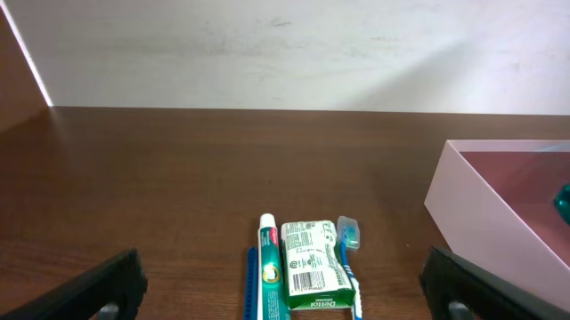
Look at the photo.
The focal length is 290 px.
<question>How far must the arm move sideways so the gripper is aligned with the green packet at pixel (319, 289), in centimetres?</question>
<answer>Right: 2.8 centimetres</answer>
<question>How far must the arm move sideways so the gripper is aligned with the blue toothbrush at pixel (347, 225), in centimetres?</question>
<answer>Right: 6.9 centimetres</answer>
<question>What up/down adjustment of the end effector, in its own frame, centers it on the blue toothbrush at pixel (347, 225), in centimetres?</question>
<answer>Down: 13.3 centimetres</answer>
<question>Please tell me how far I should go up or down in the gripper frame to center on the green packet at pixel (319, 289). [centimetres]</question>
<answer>Down: 12.5 centimetres</answer>
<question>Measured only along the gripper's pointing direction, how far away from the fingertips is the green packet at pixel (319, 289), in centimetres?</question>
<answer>Approx. 9.4 centimetres</answer>
